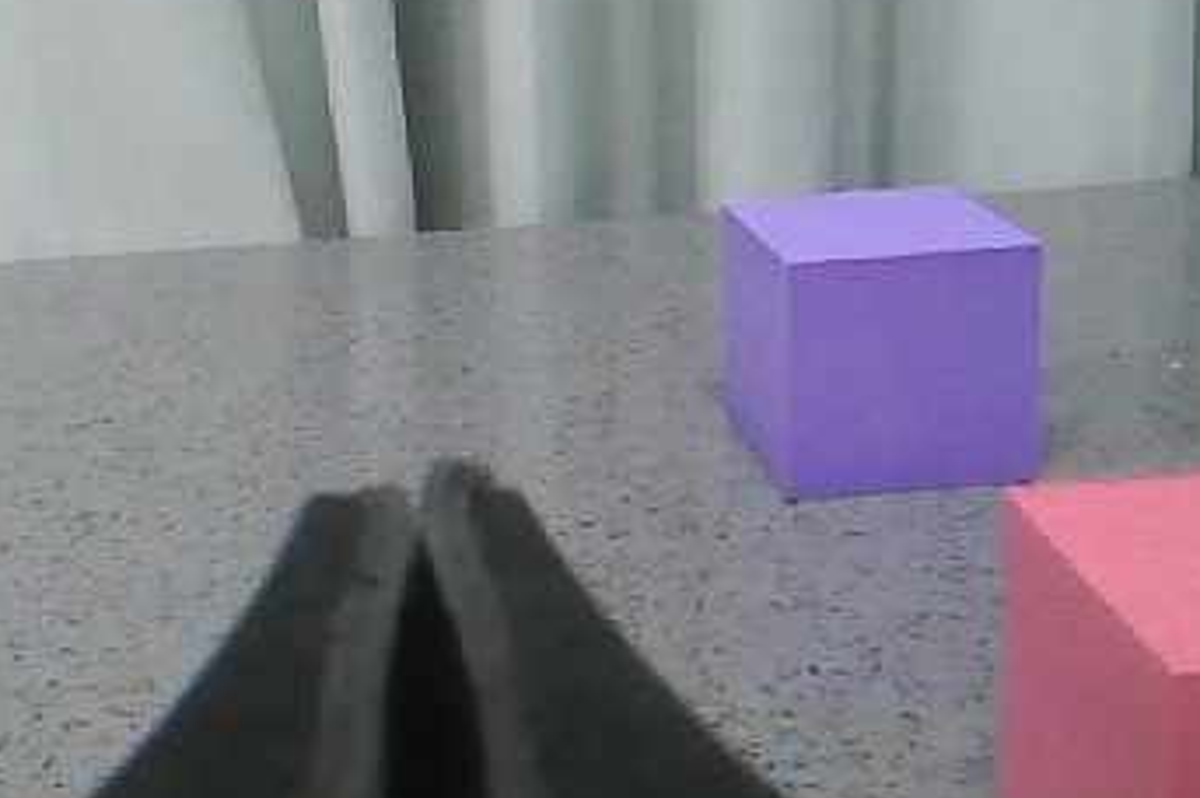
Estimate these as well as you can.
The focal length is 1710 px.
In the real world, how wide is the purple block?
Roughly 77 mm.
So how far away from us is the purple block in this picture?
402 mm from the camera.
